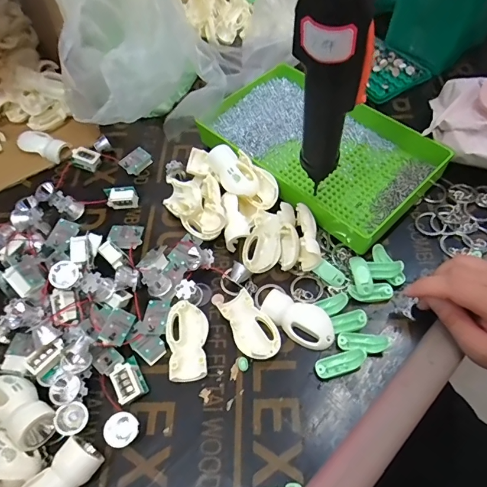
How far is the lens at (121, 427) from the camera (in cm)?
29.8
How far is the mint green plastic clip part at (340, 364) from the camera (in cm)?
32.0
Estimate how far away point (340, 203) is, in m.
0.422
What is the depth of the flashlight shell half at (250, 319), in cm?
34.0
